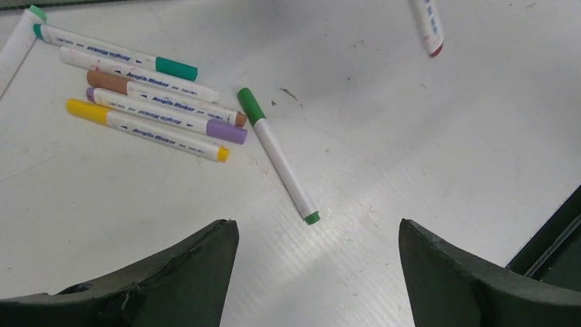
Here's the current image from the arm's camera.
Keeping the green marker located at column 305, row 204 where it is, which way must the brown marker located at column 102, row 80 be moved to reach it, right or left? right
Does the white marker located at column 85, row 60 appear to the left of the jaws? (yes/no) yes
Quick one: in the image, is the yellow-capped marker located at column 166, row 135 right of the green marker located at column 305, row 204 or left of it? left
